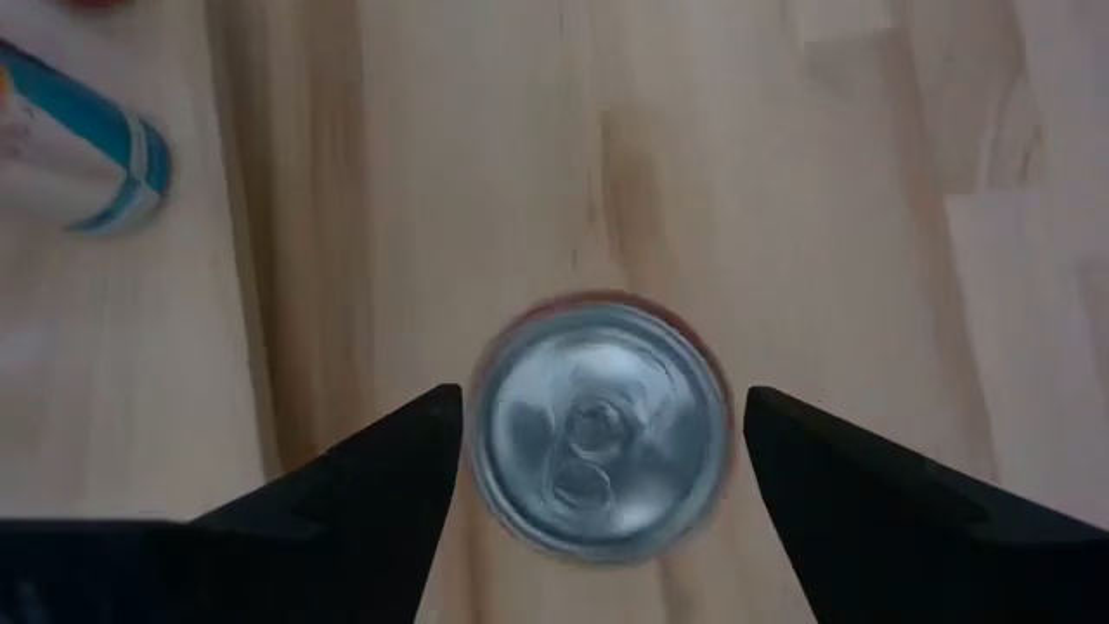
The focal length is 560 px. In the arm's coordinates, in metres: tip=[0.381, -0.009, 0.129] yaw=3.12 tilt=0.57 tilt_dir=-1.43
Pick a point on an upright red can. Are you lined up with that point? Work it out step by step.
Upright red can: pixel (603, 430)
Going straight down, the gripper lands at: (610, 416)
Offset right in the picture ≈ -0.002 m
Offset up in the picture ≈ -0.003 m
Picture right, in the arm's axes = (cos(yaw), sin(yaw)) = (cos(3.12), sin(3.12)) = (-1.000, 0.022)
Picture up, in the arm's axes = (-sin(yaw), cos(yaw)) = (-0.022, -1.000)
Move = offset right × picture right + offset up × picture up = -0.002 × (-1.000, 0.022) + (-0.003) × (-0.022, -1.000) = (0.002, 0.003) m
Target = tip + move = (0.381, -0.009) + (0.002, 0.003) = (0.383, -0.006) m
Distance to move = √(0.002² + 0.003²) = 0.004 m
Lined up (within 0.02 m)? 0.004 < 0.02, so yes
